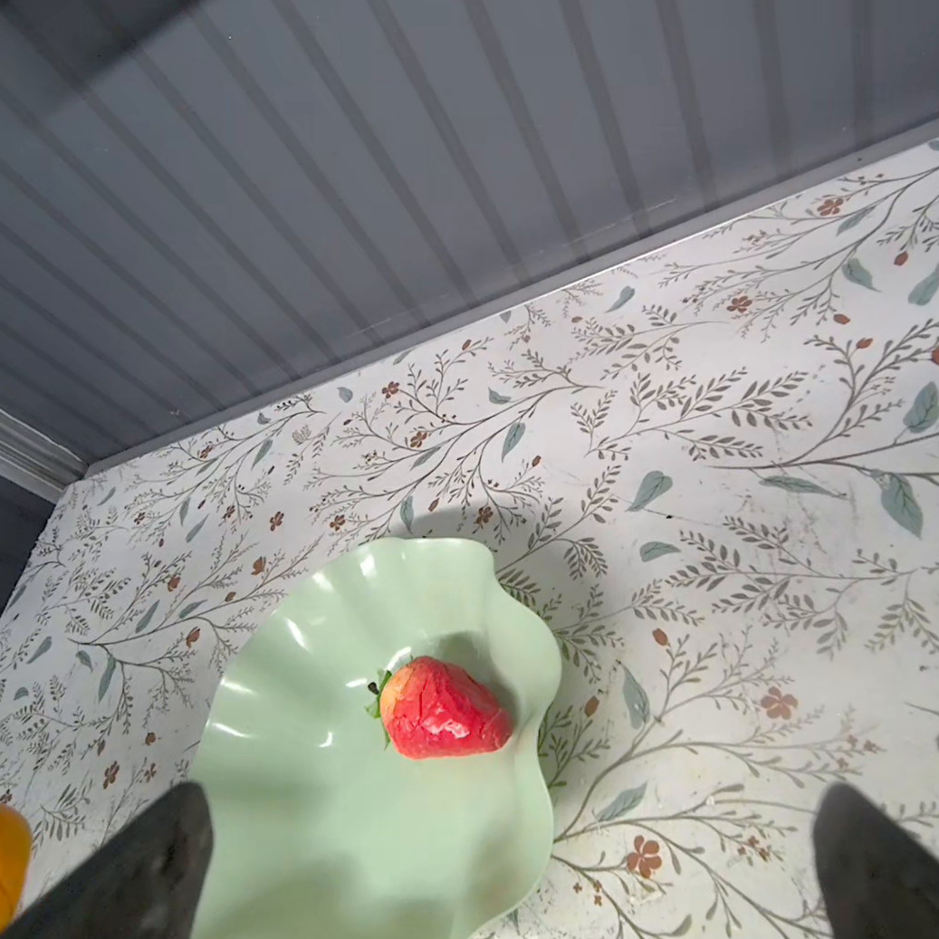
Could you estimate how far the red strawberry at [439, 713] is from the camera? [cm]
~30.6 centimeters
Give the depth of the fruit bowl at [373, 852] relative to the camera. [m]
~0.335 meters
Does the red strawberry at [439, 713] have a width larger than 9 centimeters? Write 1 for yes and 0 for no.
0
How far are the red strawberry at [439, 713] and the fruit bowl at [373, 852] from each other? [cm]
~9.6 centimeters
